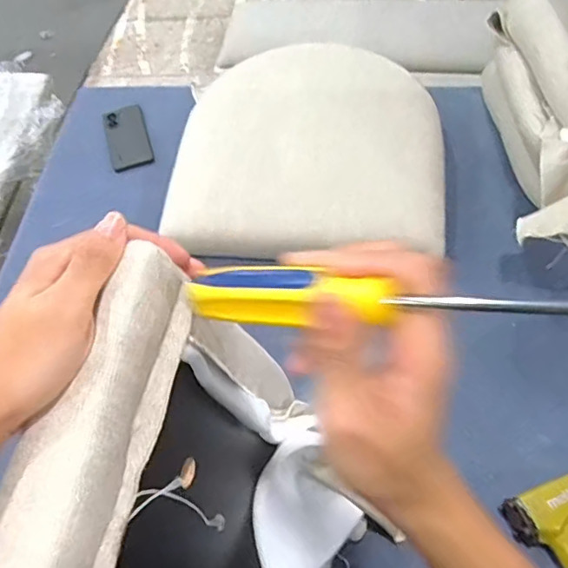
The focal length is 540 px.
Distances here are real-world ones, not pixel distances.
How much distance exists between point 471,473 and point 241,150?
58.9 cm

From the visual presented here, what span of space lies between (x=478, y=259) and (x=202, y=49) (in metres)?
1.919

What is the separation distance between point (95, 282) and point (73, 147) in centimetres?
84.6

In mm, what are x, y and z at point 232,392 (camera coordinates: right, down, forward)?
(-38, 79, 396)

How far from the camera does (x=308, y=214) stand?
835 millimetres

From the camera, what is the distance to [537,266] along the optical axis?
0.837 m

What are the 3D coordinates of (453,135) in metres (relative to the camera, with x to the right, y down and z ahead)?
(0.314, -0.275, 0.998)

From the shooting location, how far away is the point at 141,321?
0.294m

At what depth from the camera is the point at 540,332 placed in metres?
0.781

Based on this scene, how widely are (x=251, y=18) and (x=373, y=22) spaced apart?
68.7 centimetres

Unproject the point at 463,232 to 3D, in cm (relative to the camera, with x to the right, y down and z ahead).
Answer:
(29.3, -8.5, 88.5)

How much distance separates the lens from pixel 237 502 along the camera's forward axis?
52.4 centimetres

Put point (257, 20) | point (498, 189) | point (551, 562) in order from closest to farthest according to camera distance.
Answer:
point (551, 562) < point (498, 189) < point (257, 20)

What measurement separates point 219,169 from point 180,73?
5.338 feet

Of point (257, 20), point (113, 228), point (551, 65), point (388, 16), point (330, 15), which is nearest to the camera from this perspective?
point (113, 228)

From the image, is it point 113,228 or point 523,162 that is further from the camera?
point 523,162

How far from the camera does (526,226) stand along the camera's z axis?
72.4cm

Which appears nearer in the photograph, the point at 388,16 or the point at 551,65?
the point at 551,65

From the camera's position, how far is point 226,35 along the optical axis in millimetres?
2315

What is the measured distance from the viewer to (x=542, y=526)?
0.614 m

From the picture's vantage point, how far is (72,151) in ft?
3.375

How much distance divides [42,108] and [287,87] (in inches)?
21.34
